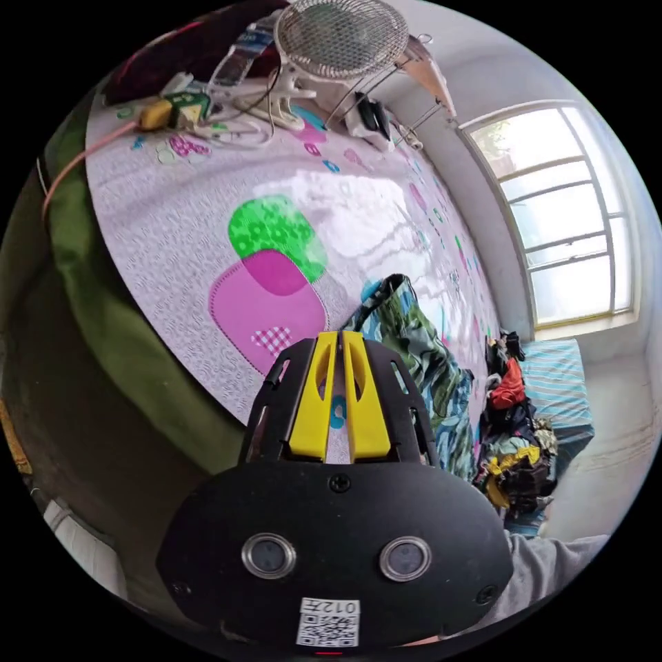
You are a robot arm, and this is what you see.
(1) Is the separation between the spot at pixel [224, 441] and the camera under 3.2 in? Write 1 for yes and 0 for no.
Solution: 0
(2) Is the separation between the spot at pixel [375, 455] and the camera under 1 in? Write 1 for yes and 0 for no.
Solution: 0
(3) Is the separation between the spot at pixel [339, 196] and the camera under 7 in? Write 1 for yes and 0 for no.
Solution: 0
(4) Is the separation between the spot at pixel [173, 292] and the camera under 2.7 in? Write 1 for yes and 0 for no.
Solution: 0
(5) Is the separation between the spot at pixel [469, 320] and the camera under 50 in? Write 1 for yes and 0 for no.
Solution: 1
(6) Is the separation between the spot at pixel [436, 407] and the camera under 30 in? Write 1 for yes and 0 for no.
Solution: 1
